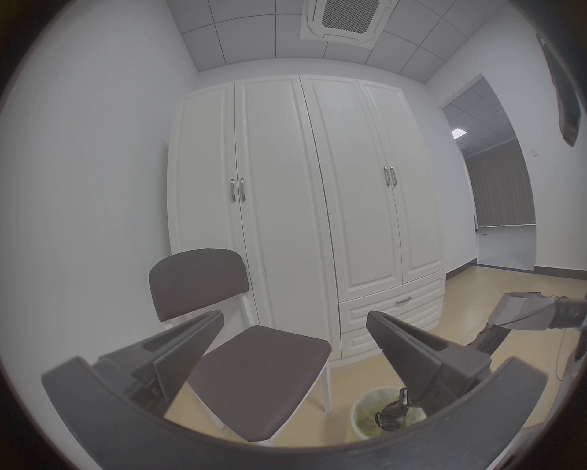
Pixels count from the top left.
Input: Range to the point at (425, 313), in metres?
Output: 0.782m
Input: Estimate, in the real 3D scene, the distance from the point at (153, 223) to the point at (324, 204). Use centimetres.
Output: 101.5cm
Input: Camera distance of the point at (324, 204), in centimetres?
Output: 73.3cm
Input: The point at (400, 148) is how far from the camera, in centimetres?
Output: 76.9cm
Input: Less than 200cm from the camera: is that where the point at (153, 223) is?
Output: yes
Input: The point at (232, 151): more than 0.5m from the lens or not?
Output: yes
